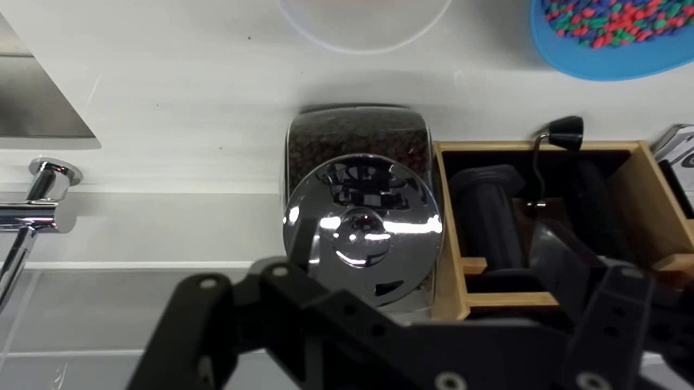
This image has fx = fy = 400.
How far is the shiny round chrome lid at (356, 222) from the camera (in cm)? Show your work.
Real size: about 12.6 cm
Endpoints: (291, 197), (438, 254)
Apparent size = sqrt((438 - 291)^2 + (254 - 197)^2) = 158 px
Distance = focal length * real size / apparent size = 400 * 12.6 / 158 = 31.9 cm
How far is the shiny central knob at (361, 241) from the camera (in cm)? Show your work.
Real size: about 4.6 cm
Endpoints: (346, 212), (373, 265)
Apparent size = sqrt((373 - 346)^2 + (265 - 212)^2) = 59 px
Distance = focal length * real size / apparent size = 400 * 4.6 / 59 = 31.2 cm
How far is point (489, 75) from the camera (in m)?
0.384
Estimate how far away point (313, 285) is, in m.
0.107
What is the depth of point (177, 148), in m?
0.471
